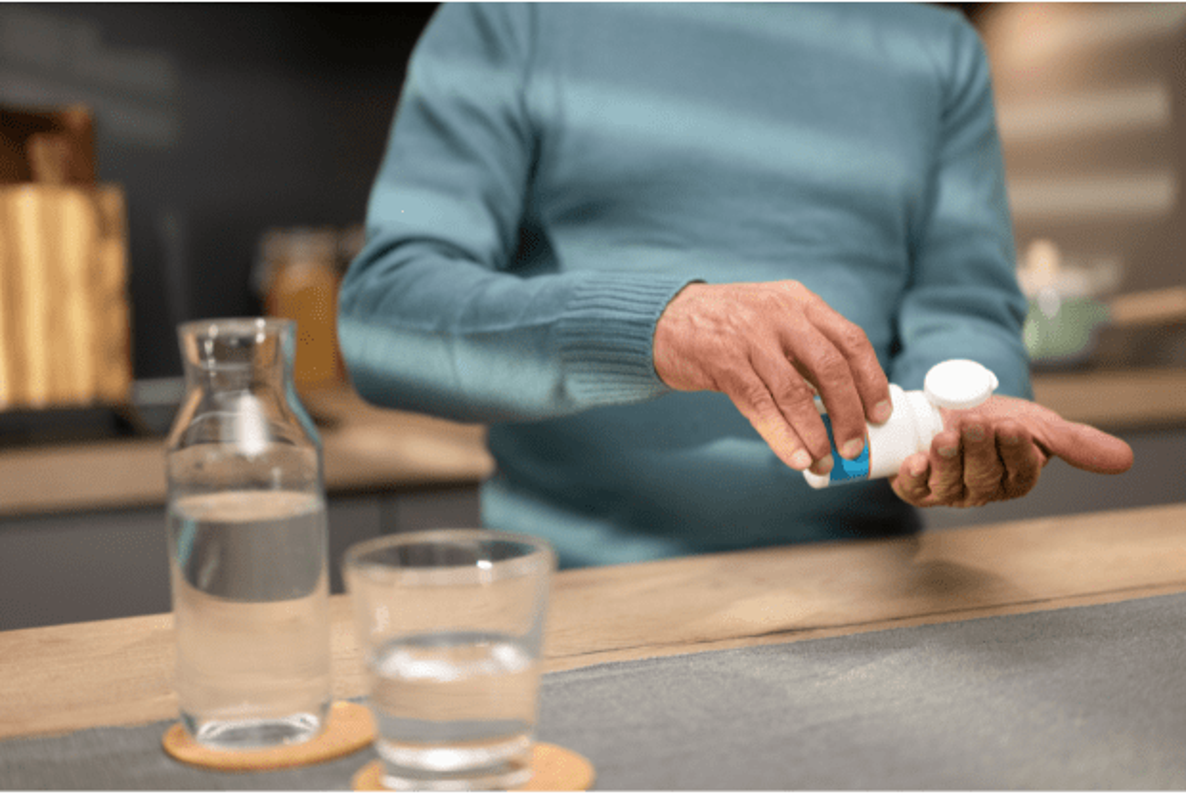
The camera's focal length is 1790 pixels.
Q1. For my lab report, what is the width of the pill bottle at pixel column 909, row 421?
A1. approximately 43 mm

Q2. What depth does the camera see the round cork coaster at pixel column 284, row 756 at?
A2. approximately 842 mm

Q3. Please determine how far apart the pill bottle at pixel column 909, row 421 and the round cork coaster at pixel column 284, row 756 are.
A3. approximately 416 mm

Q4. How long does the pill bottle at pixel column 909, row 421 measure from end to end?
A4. approximately 122 mm

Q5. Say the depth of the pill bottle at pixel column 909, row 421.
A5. approximately 1044 mm

